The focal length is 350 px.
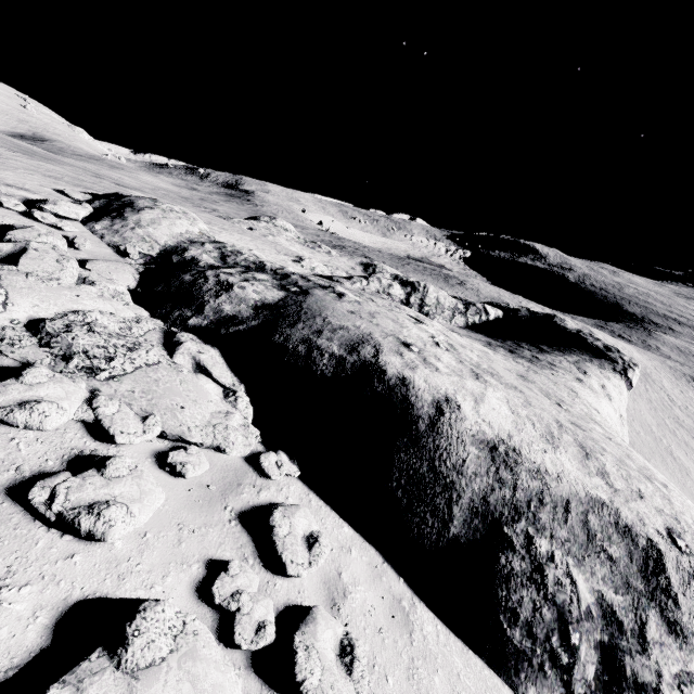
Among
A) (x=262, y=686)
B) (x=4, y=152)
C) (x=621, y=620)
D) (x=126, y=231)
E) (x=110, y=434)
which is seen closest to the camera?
(x=262, y=686)

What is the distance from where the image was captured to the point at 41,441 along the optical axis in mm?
4004

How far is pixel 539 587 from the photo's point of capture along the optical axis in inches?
211

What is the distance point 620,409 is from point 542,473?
40.4ft

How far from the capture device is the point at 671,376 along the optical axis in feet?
183

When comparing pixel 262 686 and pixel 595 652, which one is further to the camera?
pixel 595 652

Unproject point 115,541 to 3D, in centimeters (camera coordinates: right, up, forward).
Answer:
(-240, -201, 359)

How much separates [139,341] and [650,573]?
956cm

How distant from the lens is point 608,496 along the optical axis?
6363mm

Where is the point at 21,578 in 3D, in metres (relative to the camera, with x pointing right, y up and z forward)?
(-2.78, -1.98, 2.96)

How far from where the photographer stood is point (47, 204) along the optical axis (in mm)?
8695

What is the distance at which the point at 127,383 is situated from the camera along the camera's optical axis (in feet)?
16.5

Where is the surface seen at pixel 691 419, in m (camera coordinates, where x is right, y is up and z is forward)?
(42.79, -8.96, 43.12)

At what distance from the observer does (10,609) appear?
278cm

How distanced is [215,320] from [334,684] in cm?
611

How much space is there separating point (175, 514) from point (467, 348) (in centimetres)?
892

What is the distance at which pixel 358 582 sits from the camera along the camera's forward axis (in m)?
4.87

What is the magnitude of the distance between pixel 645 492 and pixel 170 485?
8.61 m

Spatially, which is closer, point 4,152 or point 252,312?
point 252,312

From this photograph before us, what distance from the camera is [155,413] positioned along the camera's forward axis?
491cm

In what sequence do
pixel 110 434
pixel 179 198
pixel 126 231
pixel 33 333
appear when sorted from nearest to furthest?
pixel 110 434 → pixel 33 333 → pixel 126 231 → pixel 179 198

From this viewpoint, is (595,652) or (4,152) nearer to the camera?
(595,652)

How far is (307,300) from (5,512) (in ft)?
20.5
